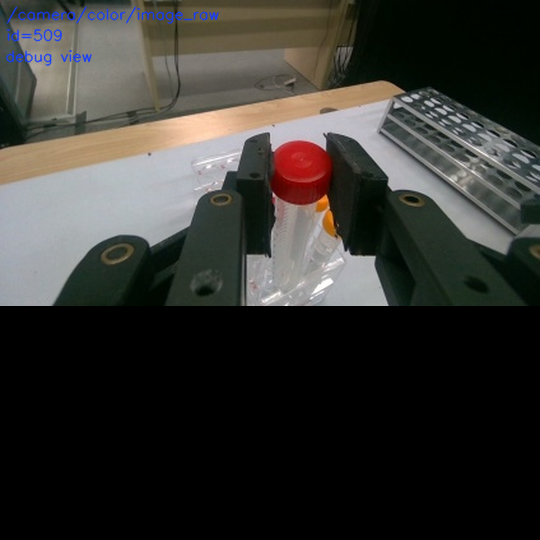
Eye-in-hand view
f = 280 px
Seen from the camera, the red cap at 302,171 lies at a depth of 9.7 cm.
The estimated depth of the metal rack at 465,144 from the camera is 36.6 cm.
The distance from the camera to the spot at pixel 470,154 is 39.2 cm.
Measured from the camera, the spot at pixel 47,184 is 32.6 cm away.
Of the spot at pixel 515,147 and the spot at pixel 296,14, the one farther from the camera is the spot at pixel 296,14.
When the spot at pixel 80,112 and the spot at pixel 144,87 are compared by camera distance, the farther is the spot at pixel 144,87.
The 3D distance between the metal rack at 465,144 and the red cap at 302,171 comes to 36.7 cm.
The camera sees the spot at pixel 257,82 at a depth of 204.0 cm.
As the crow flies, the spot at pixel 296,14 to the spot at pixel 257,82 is 57.7 cm.
